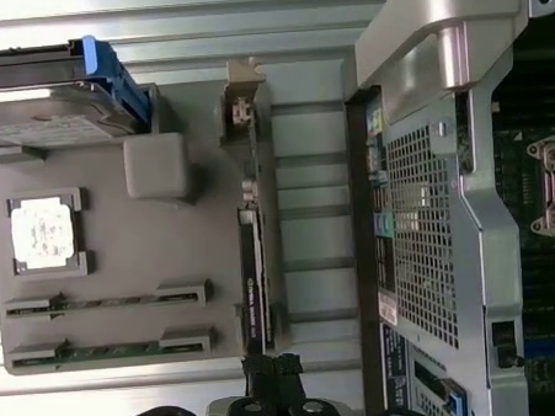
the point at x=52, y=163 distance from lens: 34.9 centimeters.
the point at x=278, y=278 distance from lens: 36.5 centimeters.
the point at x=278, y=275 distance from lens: 36.6 centimeters.
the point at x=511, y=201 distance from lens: 36.6 centimeters.
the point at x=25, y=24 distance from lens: 35.8 centimeters.
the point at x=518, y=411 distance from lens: 21.0 centimeters.
